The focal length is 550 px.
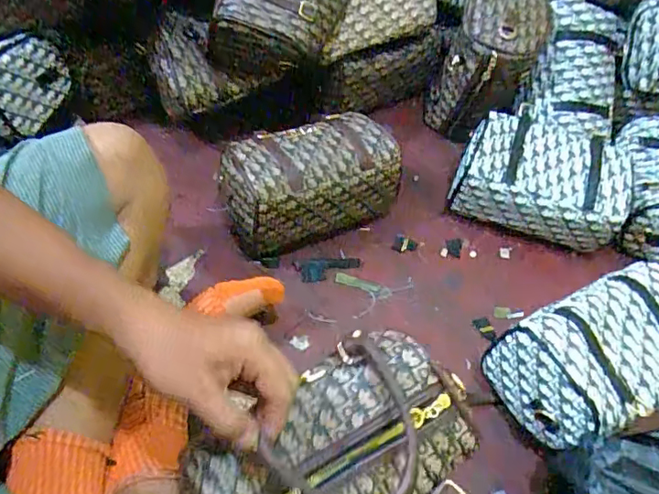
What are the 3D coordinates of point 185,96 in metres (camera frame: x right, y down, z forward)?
(-0.218, -0.227, 0.828)

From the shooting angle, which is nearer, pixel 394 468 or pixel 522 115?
pixel 394 468

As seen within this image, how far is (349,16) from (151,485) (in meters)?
0.720

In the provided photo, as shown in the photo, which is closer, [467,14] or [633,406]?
[633,406]

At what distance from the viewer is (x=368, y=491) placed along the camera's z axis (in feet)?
1.368

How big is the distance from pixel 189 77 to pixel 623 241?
69.2cm

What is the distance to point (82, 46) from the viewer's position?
2.576ft

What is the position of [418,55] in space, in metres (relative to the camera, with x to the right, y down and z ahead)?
(0.156, -0.337, 0.984)

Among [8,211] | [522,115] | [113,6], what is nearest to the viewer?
[8,211]

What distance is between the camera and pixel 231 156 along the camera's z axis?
2.363 feet

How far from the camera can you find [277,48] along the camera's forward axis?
807 mm

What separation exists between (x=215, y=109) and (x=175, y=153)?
93 millimetres

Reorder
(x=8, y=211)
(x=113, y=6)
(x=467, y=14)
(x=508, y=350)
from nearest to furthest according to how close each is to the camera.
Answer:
(x=8, y=211), (x=508, y=350), (x=113, y=6), (x=467, y=14)

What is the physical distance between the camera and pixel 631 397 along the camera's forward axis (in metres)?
0.586

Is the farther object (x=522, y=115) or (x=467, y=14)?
(x=467, y=14)

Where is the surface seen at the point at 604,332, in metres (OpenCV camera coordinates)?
(0.301, 0.094, 0.622)

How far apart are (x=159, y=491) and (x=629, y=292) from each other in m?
0.545

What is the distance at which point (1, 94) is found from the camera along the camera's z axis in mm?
729

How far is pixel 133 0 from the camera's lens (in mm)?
730

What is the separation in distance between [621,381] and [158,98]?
0.721 m

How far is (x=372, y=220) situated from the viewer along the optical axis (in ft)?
2.557

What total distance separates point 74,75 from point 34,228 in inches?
19.69

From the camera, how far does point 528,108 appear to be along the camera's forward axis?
870 millimetres
